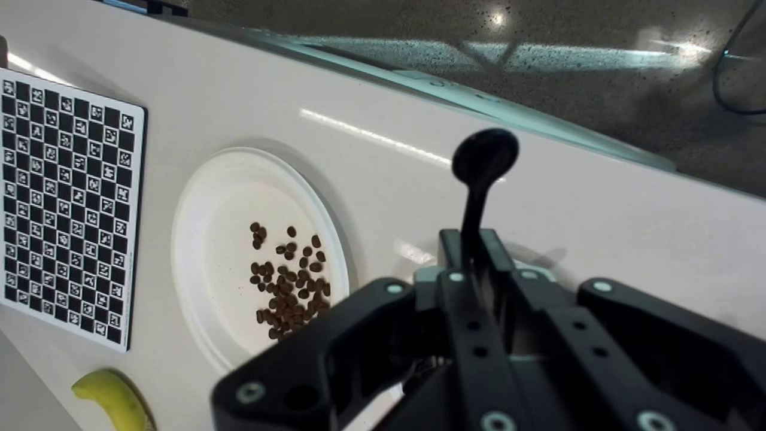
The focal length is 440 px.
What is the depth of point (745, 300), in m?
0.211
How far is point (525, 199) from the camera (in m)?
0.262
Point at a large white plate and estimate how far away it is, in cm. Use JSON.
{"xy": [222, 252], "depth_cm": 41.5}
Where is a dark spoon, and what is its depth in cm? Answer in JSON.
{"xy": [485, 154], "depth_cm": 14.1}
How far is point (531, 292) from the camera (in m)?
0.121
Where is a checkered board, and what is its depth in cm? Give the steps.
Pixel: (72, 208)
Opposite edges: (58, 325), (73, 88)
Size in pixels = √((73 - 58)² + (325 - 88)²) = 237 px
Real size ≈ 29.6 cm
Distance from the camera = focal length × real size / size in pixels = 440 × 29.6 / 237 = 55.0 cm
